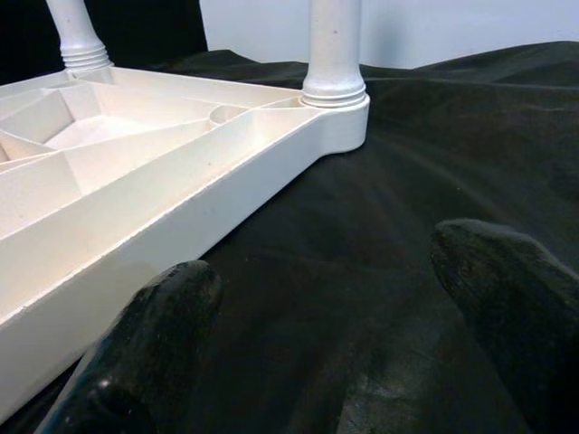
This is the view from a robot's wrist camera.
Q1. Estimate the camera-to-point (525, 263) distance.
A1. 0.071 m from the camera.

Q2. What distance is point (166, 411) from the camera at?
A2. I'd estimate 0.064 m.

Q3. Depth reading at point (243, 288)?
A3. Somewhere near 0.176 m.

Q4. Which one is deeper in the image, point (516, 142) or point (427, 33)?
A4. That would be point (427, 33).

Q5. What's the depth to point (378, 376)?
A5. It's roughly 0.135 m from the lens.

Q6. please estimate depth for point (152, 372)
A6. 0.062 m from the camera.

